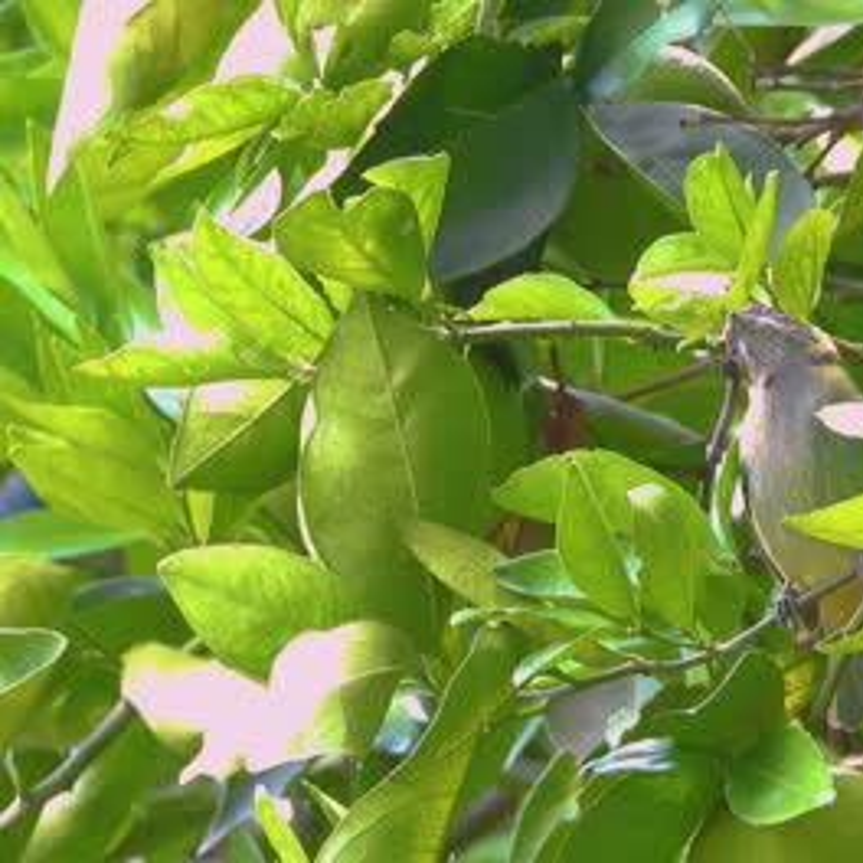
Q: Straight-line distance, the perched bird at column 809, row 482 to the thin twig at column 704, row 655, in meters?
A: 0.180
Q: To grasp the thin twig at column 704, row 655, what opening width is needed, in meters?
A: 0.003
Q: Planning a pinch grasp: is the green leaf at column 390, row 459 narrower than the 0.1 m finger gap? Yes or no?
A: yes
